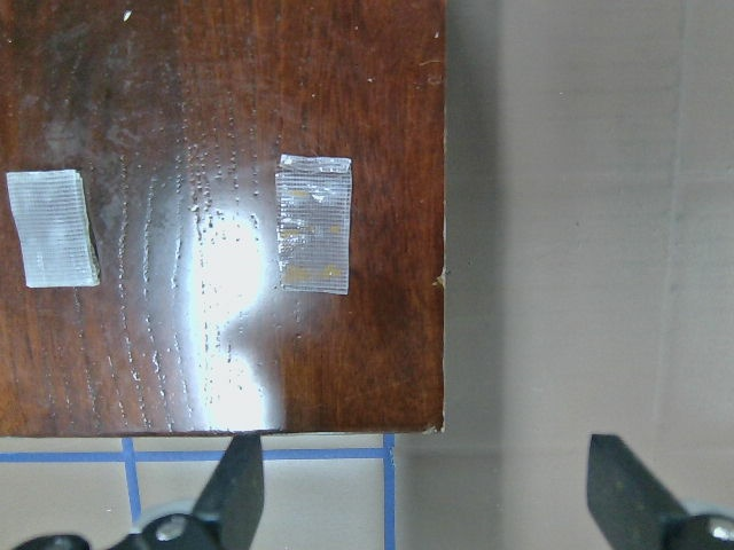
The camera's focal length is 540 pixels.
the spot at (516, 71) camera depth: 0.40 m.
the spot at (312, 423) camera depth: 0.25 m.
the spot at (270, 509) camera depth: 0.49 m.
the spot at (13, 413) camera depth: 0.25 m.
